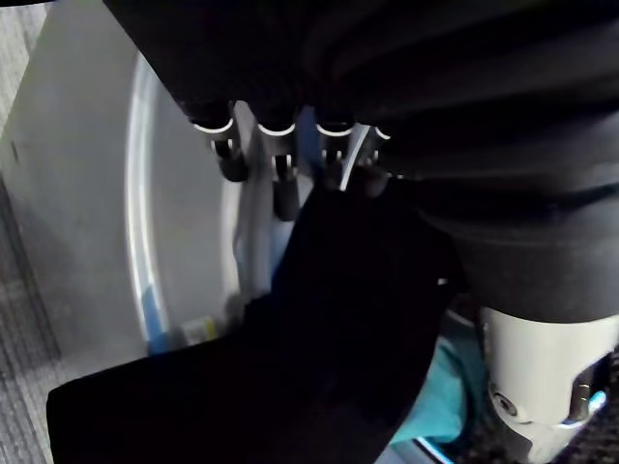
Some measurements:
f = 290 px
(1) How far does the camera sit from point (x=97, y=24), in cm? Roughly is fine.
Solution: 13
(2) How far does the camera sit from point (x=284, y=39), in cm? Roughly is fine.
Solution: 6
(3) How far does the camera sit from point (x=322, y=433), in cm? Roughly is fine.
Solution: 10
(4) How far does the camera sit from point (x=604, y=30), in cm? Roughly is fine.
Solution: 4
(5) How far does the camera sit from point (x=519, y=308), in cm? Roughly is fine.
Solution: 8
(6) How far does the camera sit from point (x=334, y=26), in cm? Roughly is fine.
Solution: 5
